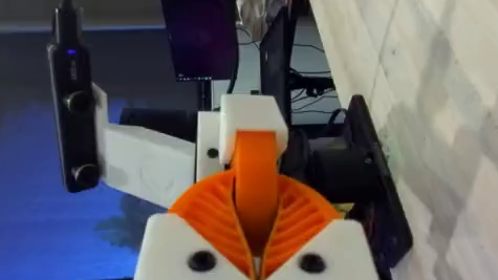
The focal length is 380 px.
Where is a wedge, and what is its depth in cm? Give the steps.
Position in the image: (257, 178)
Edge pixels: (233, 194), (278, 191)
Size in the image = √((278 - 233)² + (194 - 191)²) = 45 px
Real size ≈ 2.0 cm
Depth = focal length × real size / size in the image = 380 × 2.0 / 45 = 16.9 cm
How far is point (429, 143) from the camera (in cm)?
32.4
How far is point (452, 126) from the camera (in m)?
0.292
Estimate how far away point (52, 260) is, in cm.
225.3
